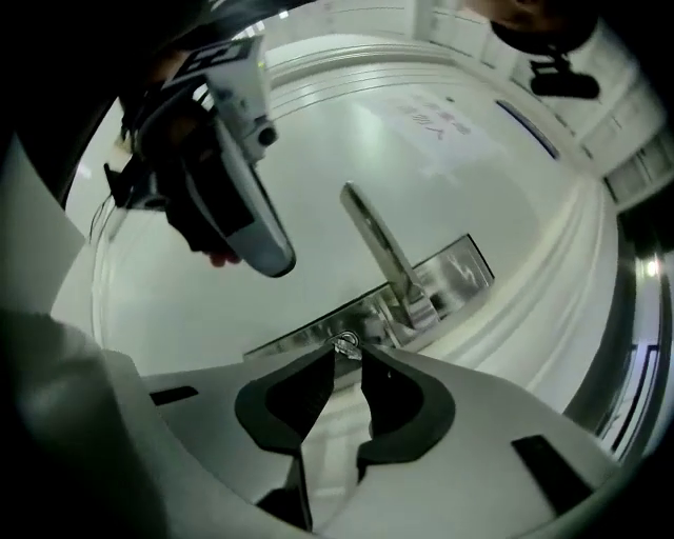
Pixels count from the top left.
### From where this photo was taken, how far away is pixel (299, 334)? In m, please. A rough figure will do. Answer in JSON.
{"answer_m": 0.17}

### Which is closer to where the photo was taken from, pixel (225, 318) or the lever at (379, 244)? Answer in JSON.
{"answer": "lever at (379, 244)"}

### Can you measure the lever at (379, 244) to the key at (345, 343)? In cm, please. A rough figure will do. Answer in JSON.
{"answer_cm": 10}

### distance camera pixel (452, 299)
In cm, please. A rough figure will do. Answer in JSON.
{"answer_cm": 16}

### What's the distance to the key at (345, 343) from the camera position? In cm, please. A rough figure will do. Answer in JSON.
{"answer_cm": 15}

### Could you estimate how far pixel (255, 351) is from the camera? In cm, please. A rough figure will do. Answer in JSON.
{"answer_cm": 17}

